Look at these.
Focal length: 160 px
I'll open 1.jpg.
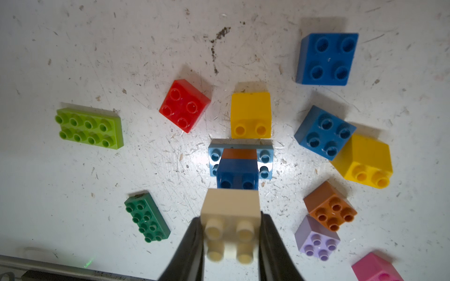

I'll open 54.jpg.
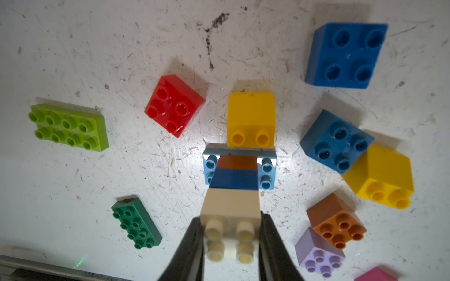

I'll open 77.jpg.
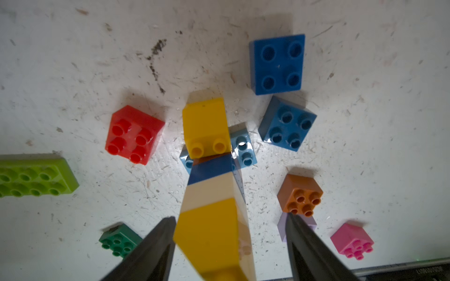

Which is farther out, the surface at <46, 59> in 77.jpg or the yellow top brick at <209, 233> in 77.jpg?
The surface at <46, 59> in 77.jpg
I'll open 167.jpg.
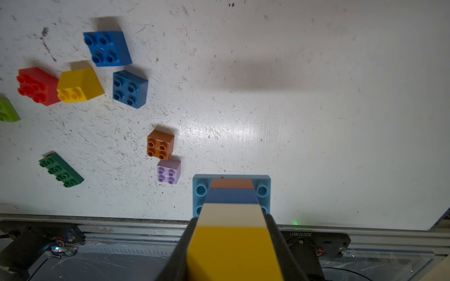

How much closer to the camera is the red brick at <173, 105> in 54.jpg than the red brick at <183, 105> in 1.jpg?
2.1 cm
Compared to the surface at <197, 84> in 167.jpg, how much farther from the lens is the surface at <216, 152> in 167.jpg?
4.8 cm
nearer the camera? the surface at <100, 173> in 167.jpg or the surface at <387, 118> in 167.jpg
The surface at <387, 118> in 167.jpg
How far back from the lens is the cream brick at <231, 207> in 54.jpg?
7.7 cm
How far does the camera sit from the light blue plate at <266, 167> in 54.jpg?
13.4 cm
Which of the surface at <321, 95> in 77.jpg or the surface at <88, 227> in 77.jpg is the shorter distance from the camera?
The surface at <321, 95> in 77.jpg
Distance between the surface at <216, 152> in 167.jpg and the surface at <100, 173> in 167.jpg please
21.6 cm
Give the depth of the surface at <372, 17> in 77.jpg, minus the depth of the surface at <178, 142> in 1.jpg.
-5.5 cm
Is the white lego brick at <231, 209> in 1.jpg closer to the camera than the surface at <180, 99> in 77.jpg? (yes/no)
Yes
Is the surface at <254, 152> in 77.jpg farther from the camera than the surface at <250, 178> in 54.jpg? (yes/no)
Yes
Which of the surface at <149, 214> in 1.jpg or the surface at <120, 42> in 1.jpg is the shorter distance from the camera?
The surface at <120, 42> in 1.jpg
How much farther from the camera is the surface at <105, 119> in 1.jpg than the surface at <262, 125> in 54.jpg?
5.7 cm
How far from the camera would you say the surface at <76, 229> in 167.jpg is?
35.4 cm
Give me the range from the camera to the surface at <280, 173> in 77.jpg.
16.8 cm
